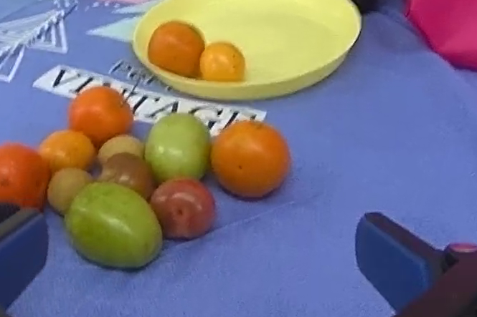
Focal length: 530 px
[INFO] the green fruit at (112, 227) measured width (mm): 47
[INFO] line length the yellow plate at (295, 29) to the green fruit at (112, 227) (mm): 282
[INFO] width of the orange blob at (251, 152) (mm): 42
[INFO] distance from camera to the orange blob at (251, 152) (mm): 273
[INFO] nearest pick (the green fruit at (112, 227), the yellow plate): green fruit
